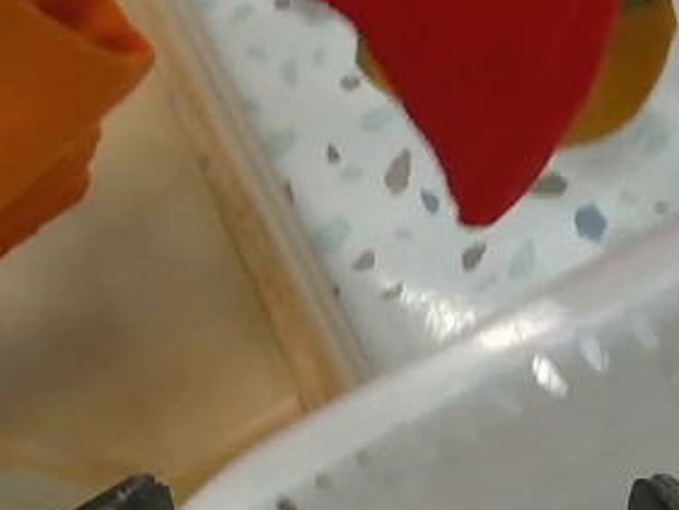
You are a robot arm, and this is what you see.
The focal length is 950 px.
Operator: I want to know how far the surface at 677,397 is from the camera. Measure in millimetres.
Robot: The camera is 248 millimetres from the surface at 677,397.
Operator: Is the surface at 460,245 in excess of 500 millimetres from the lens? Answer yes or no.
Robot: No
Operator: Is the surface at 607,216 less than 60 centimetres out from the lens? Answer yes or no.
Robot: Yes
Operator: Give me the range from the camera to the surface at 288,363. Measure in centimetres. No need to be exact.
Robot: That's 36 centimetres.
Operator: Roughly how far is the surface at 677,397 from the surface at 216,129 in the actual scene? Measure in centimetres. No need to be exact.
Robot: Close to 24 centimetres.
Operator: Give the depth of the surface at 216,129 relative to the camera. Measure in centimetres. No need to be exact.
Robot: That's 42 centimetres.
